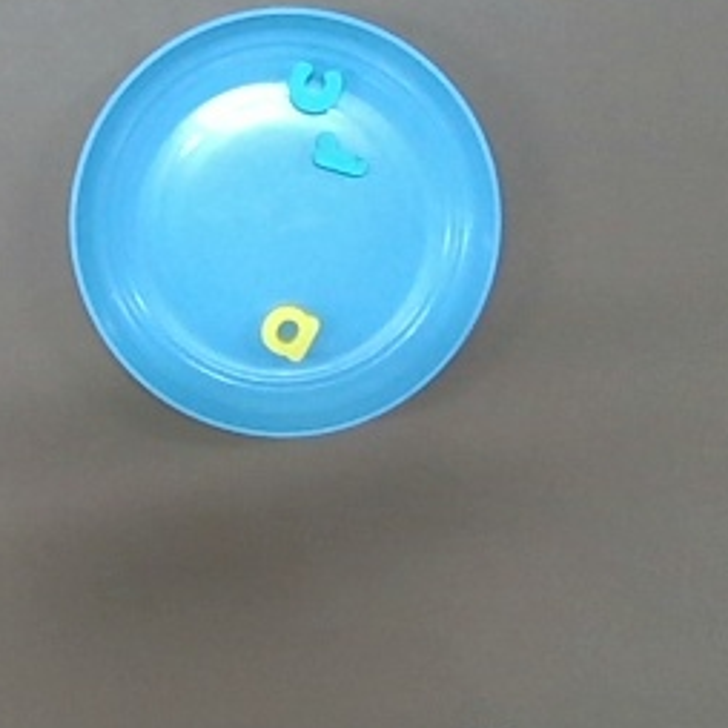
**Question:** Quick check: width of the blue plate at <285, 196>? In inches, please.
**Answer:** 7.8 in

